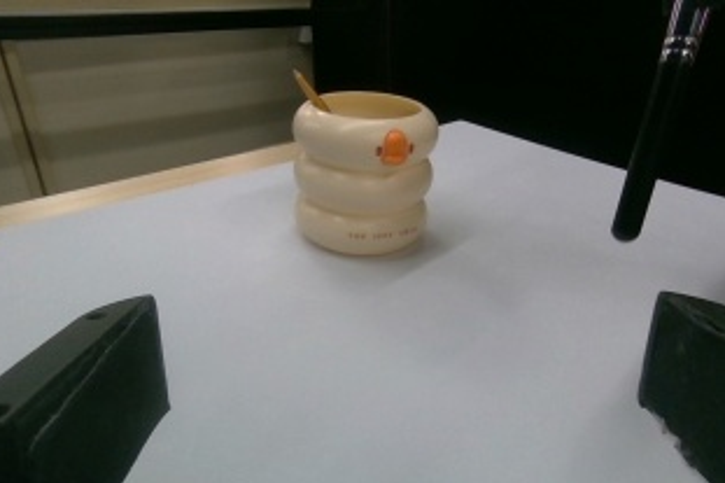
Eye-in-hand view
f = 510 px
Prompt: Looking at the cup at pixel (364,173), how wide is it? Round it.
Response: 10 cm

